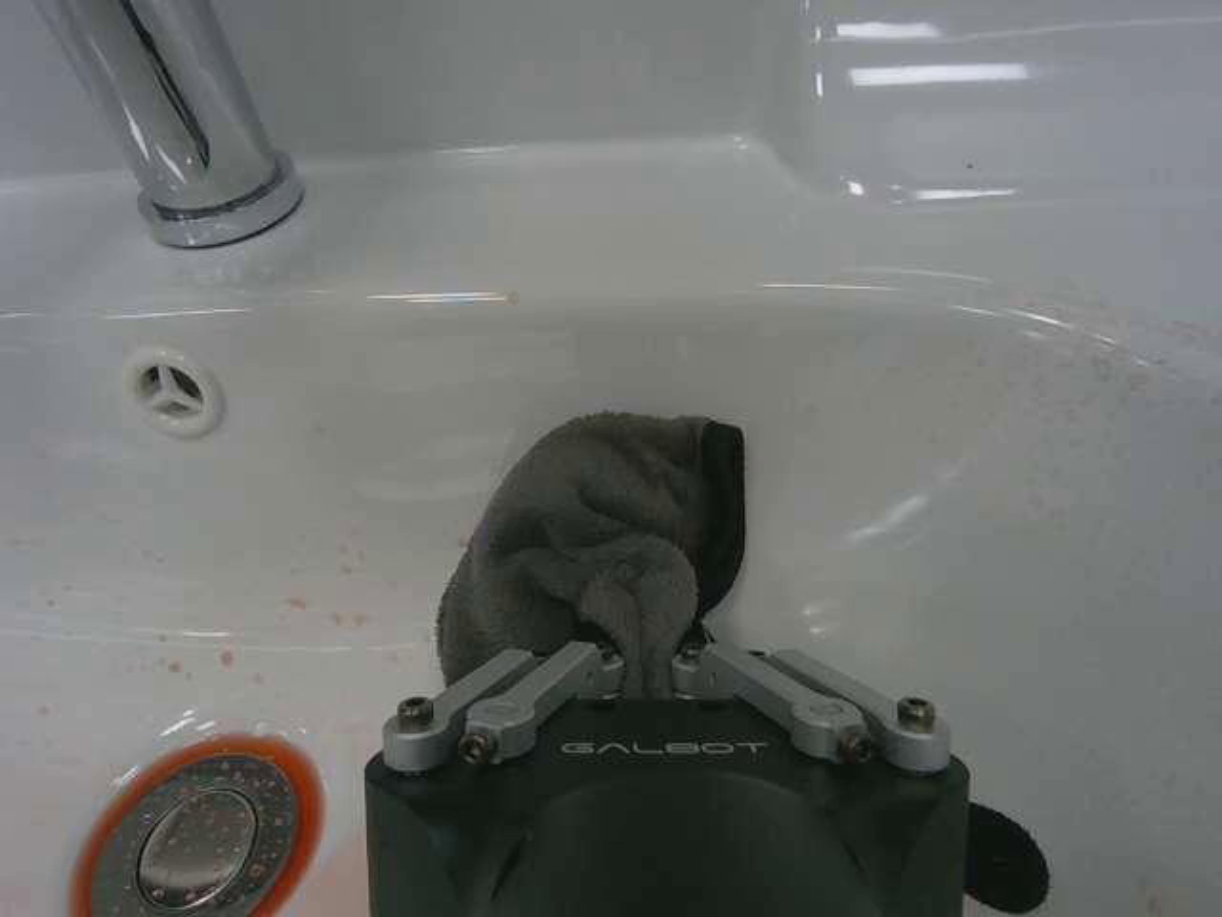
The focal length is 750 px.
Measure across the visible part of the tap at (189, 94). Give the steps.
Physical size ≈ 4.1 cm
Edge pixels: (115, 132), (237, 71)
Size in the image = √((237 − 115)² + (132 − 71)²) = 136 px
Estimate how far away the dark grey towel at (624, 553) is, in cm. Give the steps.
Physical size ≈ 7.6 cm
Edge pixels: (470, 541), (739, 563)
Size in the image = √((739 − 470)² + (563 − 541)²) = 270 px
Depth = focal length × physical size / size in the image = 750 × 7.6 / 270 = 21.1 cm
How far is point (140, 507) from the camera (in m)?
0.23
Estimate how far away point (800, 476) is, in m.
0.20
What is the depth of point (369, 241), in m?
0.22
